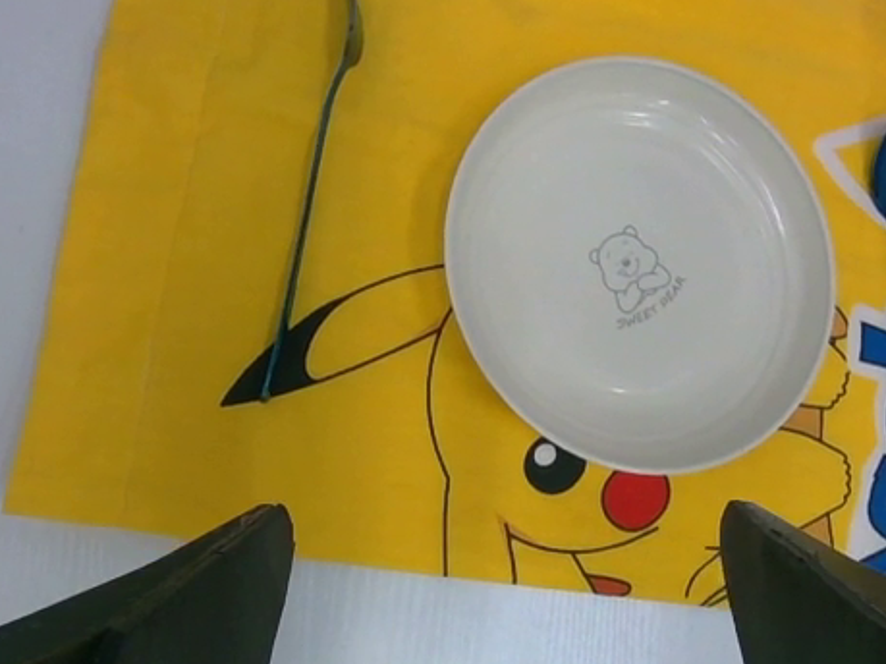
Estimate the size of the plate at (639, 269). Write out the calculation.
True span ≈ 19.7 cm
Opposite edges: (638, 58), (638, 471)
Span in pixels = 471 - 58 = 413 px
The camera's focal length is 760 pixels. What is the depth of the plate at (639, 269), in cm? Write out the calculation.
Distance = focal length × true span / span in pixels = 760 × 19.7 / 413 = 36.3 cm
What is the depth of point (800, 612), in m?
0.109
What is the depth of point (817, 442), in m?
0.393
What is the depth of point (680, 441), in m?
0.359
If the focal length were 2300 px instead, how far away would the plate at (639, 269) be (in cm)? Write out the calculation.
Distance = focal length × true span / span in pixels = 2300 × 19.7 / 413 = 109.7 cm
